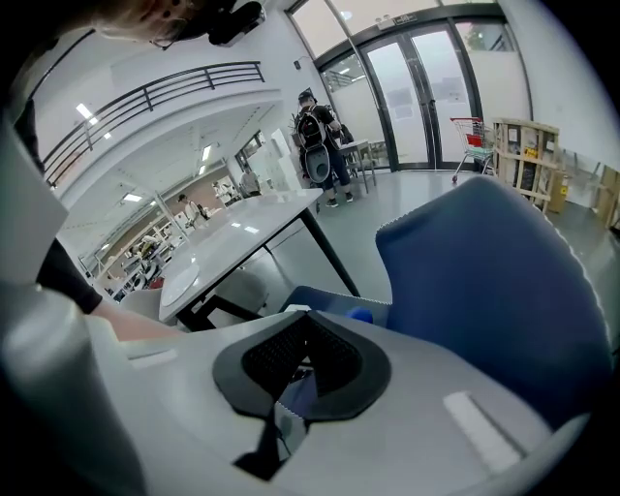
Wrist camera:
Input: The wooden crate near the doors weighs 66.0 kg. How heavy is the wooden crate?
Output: 66.0 kg
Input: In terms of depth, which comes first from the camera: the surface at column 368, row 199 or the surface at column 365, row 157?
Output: The surface at column 368, row 199
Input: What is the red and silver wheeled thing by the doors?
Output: A shopping cart
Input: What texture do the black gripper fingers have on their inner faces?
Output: A fine grid of small bumps
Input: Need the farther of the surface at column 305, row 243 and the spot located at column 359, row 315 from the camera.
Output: The surface at column 305, row 243
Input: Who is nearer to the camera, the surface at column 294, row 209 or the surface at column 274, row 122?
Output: The surface at column 294, row 209
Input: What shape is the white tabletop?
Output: The white tabletop is rectangular.
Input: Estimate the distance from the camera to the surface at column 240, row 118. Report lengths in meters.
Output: Approximately 3.42 m
